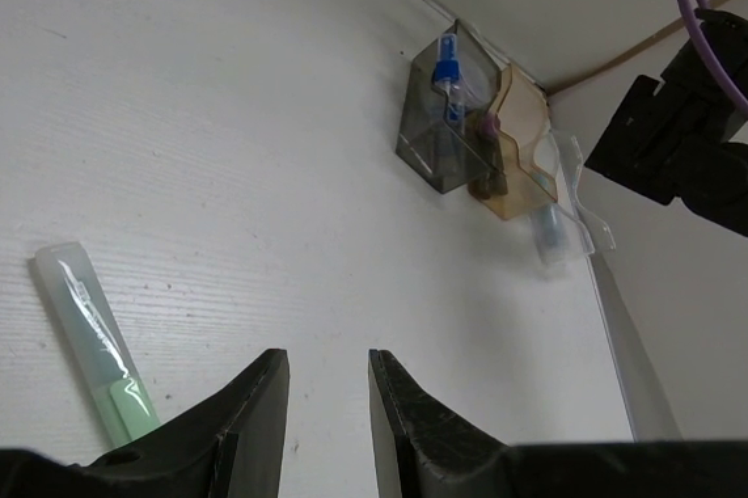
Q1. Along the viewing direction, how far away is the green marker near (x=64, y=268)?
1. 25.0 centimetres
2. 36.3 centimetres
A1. 1.

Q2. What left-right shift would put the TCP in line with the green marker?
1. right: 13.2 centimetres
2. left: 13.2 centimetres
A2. 2.

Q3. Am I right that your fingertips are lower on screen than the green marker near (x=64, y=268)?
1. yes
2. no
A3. 1.

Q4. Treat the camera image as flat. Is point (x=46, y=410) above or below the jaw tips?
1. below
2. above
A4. 1.

